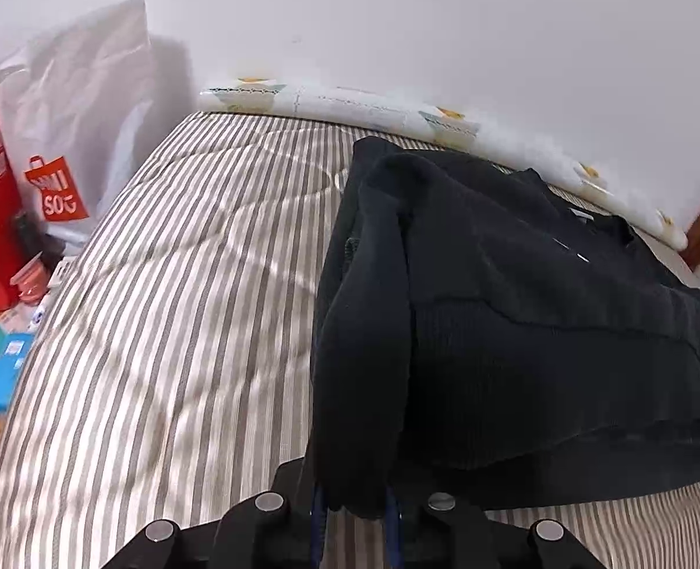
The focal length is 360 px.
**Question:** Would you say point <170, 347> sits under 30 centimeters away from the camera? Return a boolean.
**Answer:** True

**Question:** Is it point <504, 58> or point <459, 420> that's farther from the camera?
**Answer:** Point <504, 58>.

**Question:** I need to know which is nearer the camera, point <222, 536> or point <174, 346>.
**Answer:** Point <222, 536>.

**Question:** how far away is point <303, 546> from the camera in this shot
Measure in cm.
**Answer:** Approximately 6.0 centimeters.

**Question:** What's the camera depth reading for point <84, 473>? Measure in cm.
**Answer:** Approximately 10.3 centimeters.

